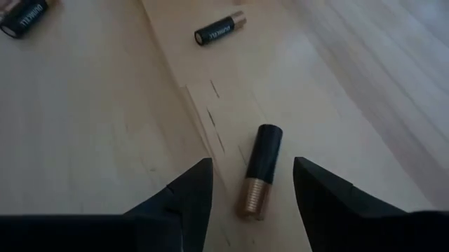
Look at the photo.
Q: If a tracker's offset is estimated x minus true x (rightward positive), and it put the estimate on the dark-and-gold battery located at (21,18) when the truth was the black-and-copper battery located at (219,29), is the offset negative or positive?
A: Negative.
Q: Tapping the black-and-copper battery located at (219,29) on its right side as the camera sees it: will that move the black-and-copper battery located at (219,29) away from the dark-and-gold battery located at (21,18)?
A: No.
